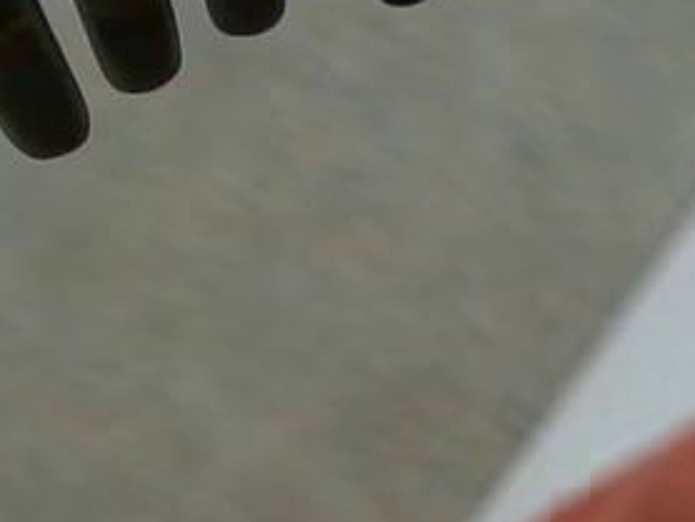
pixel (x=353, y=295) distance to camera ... 0.538 m
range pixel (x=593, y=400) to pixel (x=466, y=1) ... 0.227 m
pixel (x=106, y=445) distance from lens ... 0.522 m
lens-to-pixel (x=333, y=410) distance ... 0.537 m
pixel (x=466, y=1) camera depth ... 0.546 m
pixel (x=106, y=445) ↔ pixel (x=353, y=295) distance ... 0.153 m
